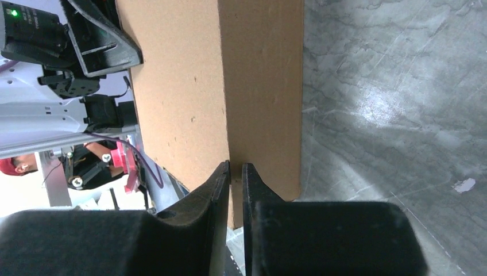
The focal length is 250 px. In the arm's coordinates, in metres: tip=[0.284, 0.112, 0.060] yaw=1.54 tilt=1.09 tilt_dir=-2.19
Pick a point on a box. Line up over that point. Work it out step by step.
Box: at (217, 80)
Going straight down, the gripper lands at: (277, 156)
Offset right in the picture ≈ -0.009 m
Offset up in the picture ≈ 0.051 m
Picture right, in the arm's axes = (cos(yaw), sin(yaw)) = (cos(1.54), sin(1.54)) = (0.031, 1.000)
Picture up, in the arm's axes = (-sin(yaw), cos(yaw)) = (-1.000, 0.031)
Move = offset right × picture right + offset up × picture up = -0.009 × (0.031, 1.000) + 0.051 × (-1.000, 0.031) = (-0.051, -0.007) m
Target = tip + move = (0.284, 0.112) + (-0.051, -0.007) = (0.233, 0.105) m
Distance to move = √((-0.051)² + (-0.007)²) = 0.051 m
Lined up already (within 0.02 m)? 0.051 ≥ 0.02, so no
